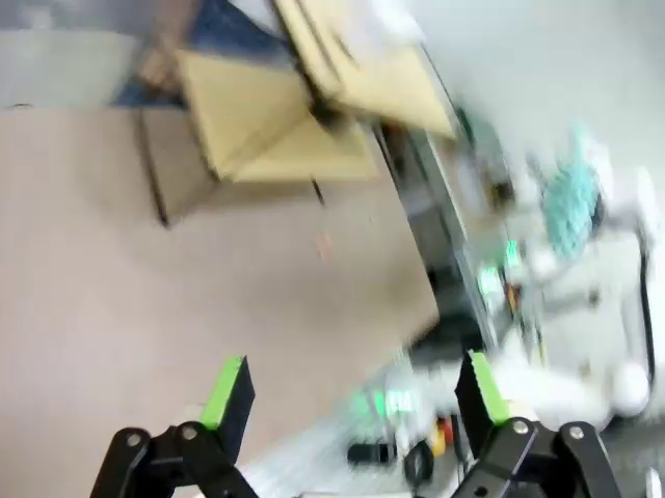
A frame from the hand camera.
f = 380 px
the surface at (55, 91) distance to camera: 111.9 cm
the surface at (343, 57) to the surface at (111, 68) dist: 152.4 cm
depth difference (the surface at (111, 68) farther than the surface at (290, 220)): 59.4 cm
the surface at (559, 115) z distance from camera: 272.9 cm
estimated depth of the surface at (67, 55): 117.3 cm
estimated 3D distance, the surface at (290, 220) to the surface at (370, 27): 44.5 cm
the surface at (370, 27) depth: 37.0 cm
